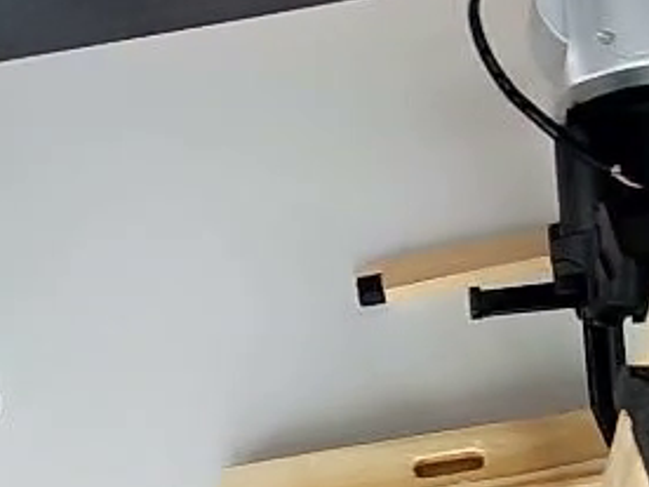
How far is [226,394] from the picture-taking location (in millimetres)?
382

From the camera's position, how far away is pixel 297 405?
368mm

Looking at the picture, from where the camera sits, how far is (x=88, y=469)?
1.188 ft

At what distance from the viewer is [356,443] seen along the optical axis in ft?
1.135

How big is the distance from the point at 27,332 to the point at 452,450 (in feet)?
0.934

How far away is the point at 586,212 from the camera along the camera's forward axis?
26.7 centimetres

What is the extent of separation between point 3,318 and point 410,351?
0.271 m

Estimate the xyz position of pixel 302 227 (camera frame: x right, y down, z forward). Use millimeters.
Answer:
(-15, -10, 467)

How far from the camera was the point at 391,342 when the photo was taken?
0.385 metres

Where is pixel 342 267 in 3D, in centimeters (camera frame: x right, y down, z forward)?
(1.1, 1.5, 43.5)

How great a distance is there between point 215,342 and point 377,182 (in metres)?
0.157

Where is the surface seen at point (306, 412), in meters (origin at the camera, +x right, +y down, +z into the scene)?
(-0.009, 0.089, 0.364)

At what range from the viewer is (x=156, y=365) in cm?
40.5

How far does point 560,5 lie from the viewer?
29.2cm

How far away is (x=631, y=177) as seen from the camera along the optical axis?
10.30 inches
